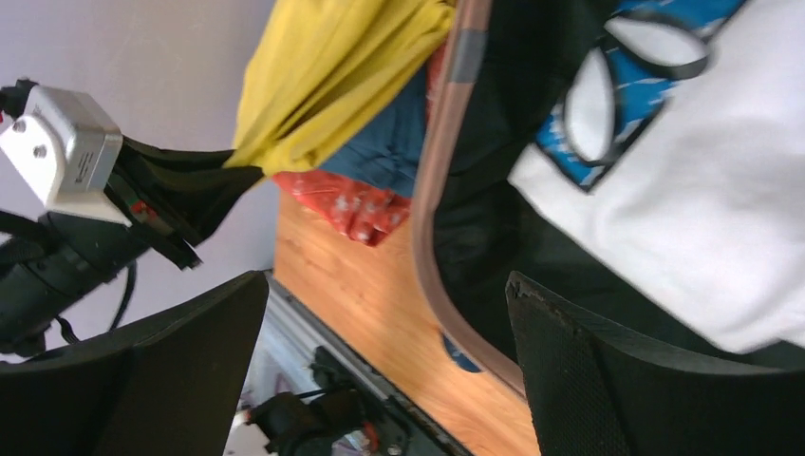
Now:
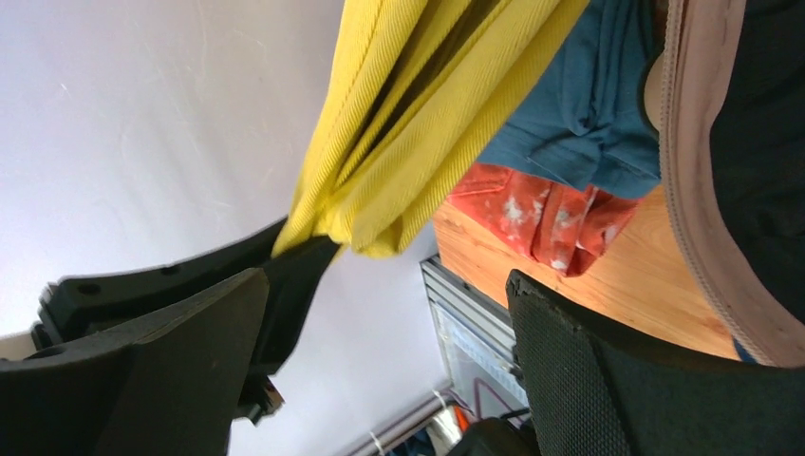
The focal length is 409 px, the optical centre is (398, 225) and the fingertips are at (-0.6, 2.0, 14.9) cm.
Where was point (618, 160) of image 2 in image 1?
[404, 174]
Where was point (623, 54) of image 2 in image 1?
[411, 116]
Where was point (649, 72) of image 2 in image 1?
[422, 132]
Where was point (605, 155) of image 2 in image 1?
[397, 170]
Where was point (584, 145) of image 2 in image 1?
[387, 163]
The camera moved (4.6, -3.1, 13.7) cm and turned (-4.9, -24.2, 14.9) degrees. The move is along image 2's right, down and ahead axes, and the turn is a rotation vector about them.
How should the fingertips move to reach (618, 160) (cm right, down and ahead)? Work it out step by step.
Same point in image 1: (404, 174)
Lens distortion: too large to triangulate
Estimated depth ≈ 22.9 cm
Right of the camera = (x − centre x) × depth / focal length = (618 − 398) × 22.9 / 409 = 12.3 cm
Down from the camera = (y − centre y) × depth / focal length = (160 − 225) × 22.9 / 409 = -3.6 cm
From the fingertips = (right, down, depth) − fingertips = (12.3, -3.6, 22.9) − (-0.6, 2.0, 14.9) = (12.9, -5.6, 8.0) cm
Is that point where the fingertips would close? no
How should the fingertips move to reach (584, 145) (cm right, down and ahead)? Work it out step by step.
Same point in image 1: (387, 163)
Lens distortion: too large to triangulate
Estimated depth ≈ 23.6 cm
Right of the camera = (x − centre x) × depth / focal length = (584 − 398) × 23.6 / 409 = 10.7 cm
Down from the camera = (y − centre y) × depth / focal length = (145 − 225) × 23.6 / 409 = -4.6 cm
From the fingertips = (right, down, depth) − fingertips = (10.7, -4.6, 23.6) − (-0.6, 2.0, 14.9) = (11.3, -6.6, 8.7) cm
Is that point where the fingertips would close? no
